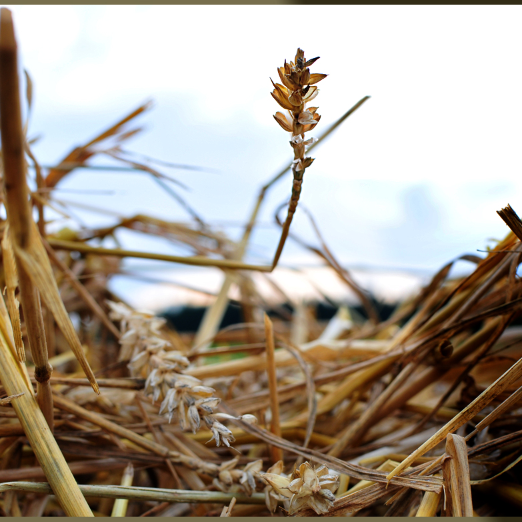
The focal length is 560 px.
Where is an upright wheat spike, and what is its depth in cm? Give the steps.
Position in the image: (295, 123)
Edges: (275, 267), (300, 49)
Apparent size = √((300 − 275)² + (267 − 49)²) = 219 px
Actual size ≈ 7.6 cm
Depth = focal length × actual size ÷ apparent size = 560 × 7.6 ÷ 219 = 19.4 cm
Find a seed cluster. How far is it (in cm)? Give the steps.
Position in the image: (169, 375)
Edges: (108, 301), (229, 447)
Apparent size = √((229 − 108)² + (447 − 301)²) = 190 px
Actual size ≈ 8.5 cm
Depth = focal length × actual size ÷ apparent size = 560 × 8.5 ÷ 190 = 25.1 cm
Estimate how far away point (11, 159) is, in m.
0.15
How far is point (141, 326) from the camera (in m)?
0.29
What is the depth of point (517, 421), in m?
0.27
